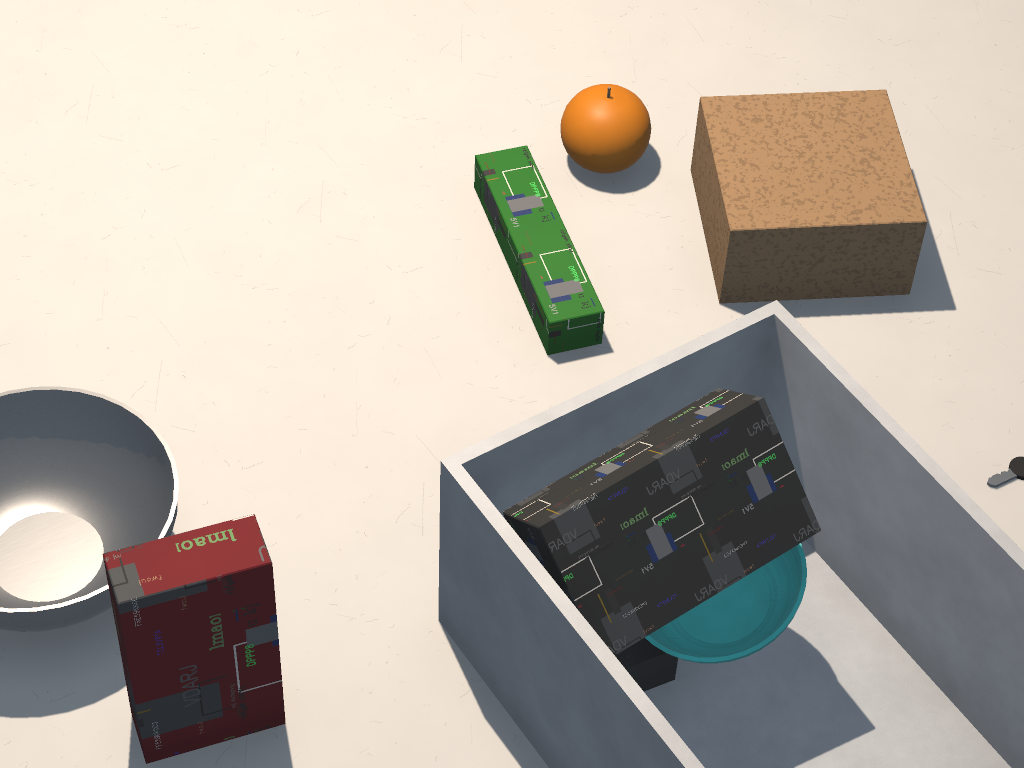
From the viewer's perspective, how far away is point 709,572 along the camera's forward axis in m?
1.334

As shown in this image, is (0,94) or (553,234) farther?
(0,94)

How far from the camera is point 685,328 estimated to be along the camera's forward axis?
165.1 cm

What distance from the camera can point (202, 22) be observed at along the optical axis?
1.866 meters

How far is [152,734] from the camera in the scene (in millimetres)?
1366

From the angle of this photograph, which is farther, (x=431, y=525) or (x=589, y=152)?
(x=589, y=152)

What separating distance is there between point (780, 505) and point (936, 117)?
58.6 centimetres

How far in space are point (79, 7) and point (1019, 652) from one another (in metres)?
0.992

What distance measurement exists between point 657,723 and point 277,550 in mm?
378

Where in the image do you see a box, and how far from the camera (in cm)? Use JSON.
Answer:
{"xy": [669, 516], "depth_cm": 132.0}

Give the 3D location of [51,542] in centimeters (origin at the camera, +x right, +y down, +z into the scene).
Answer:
(-31.4, 10.8, 149.5)

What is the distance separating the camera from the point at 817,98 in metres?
1.708

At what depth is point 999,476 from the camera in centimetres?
156.2

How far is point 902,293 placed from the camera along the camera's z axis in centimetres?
167.9

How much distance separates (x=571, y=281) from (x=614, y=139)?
5.76 inches

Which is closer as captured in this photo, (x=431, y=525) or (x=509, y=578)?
(x=509, y=578)

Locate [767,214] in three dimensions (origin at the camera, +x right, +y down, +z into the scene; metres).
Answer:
(0.189, -0.125, 1.621)

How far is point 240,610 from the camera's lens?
4.274 ft
